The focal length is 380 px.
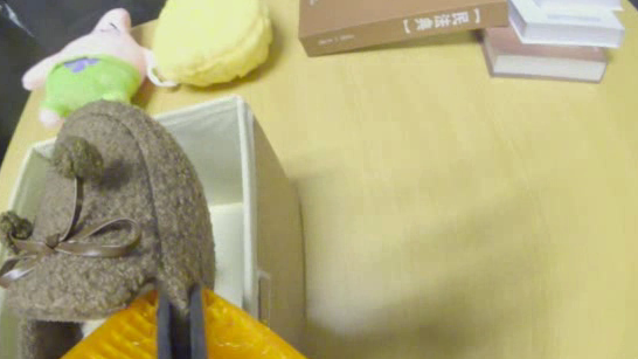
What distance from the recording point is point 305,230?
1.253 ft

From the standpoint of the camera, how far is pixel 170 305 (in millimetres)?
117

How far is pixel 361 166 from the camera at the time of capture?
40.1 cm

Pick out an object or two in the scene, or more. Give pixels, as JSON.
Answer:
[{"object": "open white box", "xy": [272, 201]}]

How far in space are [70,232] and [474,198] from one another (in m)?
0.35

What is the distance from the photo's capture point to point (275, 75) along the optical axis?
1.537ft

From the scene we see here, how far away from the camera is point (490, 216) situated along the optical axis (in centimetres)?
35.6

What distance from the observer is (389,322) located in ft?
1.07

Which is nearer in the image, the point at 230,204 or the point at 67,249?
the point at 67,249

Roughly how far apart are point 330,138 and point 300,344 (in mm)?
242

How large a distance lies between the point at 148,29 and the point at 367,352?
64.7 cm

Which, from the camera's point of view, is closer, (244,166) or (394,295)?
(244,166)

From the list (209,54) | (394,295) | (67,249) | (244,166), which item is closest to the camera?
(67,249)

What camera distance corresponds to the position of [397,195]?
382 mm

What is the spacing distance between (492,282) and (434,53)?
0.30 metres

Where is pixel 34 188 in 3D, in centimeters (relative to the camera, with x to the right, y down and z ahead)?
(-22.6, 1.4, 24.8)

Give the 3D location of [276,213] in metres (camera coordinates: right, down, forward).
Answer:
(-0.028, 0.026, 0.260)

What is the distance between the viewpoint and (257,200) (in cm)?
20.9
